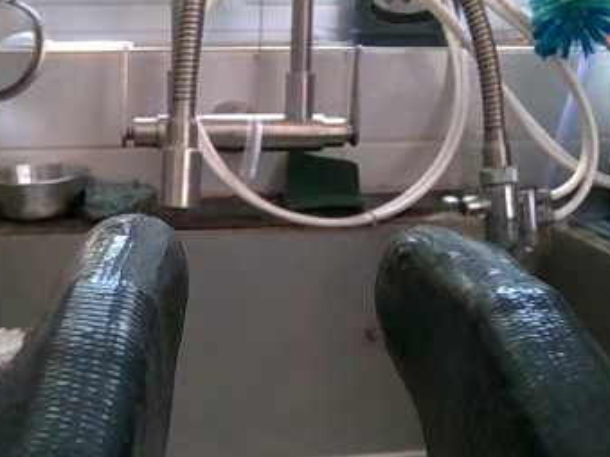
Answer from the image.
- is the surface at <484, 195> behind the surface at <182, 188> depth-wise
Answer in JSON.
- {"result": true}
- depth check: the surface at <538, 173> vs the surface at <22, 222>, which is farther
Answer in JSON.
- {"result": "surface at <538, 173>"}
- What is the distance between the camera and the surface at <585, 166> (cm)? Round it. Answer in JSON.
- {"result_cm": 52}
- Depth estimate for the surface at <36, 162>, please. In cm, please. Round it. Answer in JSON.
- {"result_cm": 58}
- Camera distance of the surface at <369, 209> (cm)? Round it. Answer in JSON.
- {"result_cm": 59}
